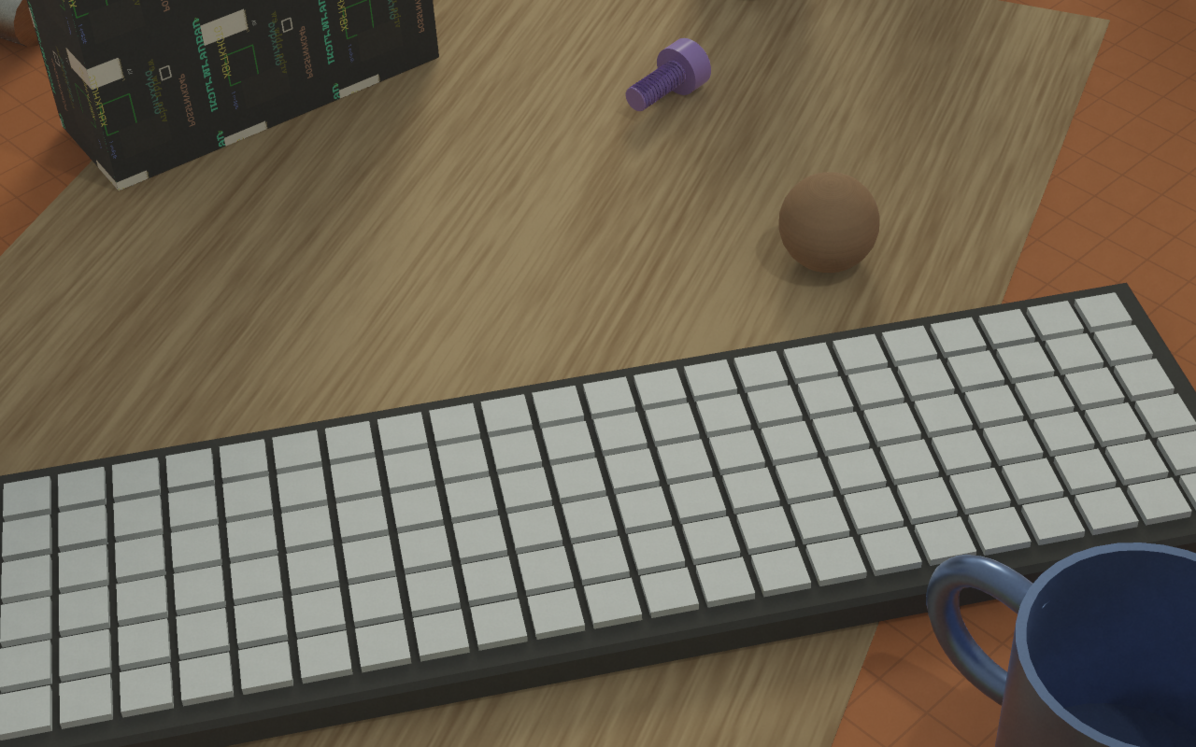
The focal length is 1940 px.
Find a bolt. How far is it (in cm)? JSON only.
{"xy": [672, 74], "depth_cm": 85.7}
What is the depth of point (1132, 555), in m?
0.567
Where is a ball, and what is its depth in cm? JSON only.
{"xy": [829, 222], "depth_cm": 75.0}
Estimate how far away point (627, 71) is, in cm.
88.6
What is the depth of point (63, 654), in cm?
62.9
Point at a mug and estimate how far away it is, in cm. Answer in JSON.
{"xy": [1083, 646], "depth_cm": 59.4}
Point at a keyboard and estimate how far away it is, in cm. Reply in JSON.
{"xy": [579, 524], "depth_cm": 66.2}
